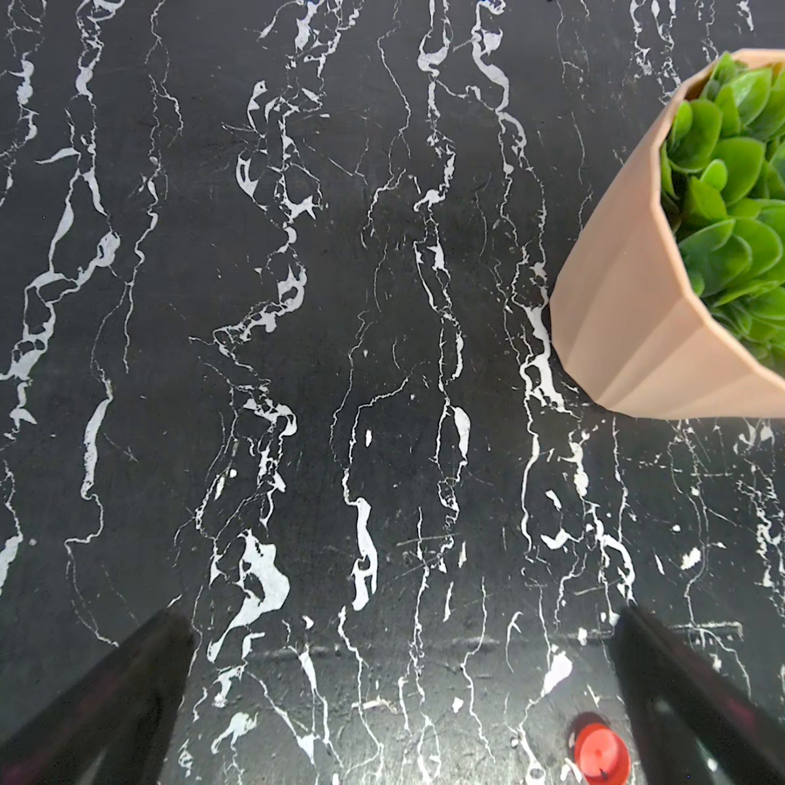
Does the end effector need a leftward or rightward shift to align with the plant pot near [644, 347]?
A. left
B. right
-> B. right
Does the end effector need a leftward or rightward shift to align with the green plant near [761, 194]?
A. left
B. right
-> B. right
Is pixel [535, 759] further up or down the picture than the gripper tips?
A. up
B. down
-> B. down
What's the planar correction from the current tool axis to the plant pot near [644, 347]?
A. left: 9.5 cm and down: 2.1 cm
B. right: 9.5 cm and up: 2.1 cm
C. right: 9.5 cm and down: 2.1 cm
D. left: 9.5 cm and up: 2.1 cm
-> B. right: 9.5 cm and up: 2.1 cm
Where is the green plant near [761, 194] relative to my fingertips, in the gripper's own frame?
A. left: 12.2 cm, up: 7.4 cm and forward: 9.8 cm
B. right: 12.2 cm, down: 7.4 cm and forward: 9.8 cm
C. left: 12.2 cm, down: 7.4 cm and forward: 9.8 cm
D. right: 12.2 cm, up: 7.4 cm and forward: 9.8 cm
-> D. right: 12.2 cm, up: 7.4 cm and forward: 9.8 cm
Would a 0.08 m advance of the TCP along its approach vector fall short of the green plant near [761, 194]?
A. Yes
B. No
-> A. Yes
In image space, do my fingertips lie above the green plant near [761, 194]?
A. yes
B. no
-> B. no
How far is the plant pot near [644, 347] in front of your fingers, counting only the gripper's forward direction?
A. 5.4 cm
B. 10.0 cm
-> B. 10.0 cm
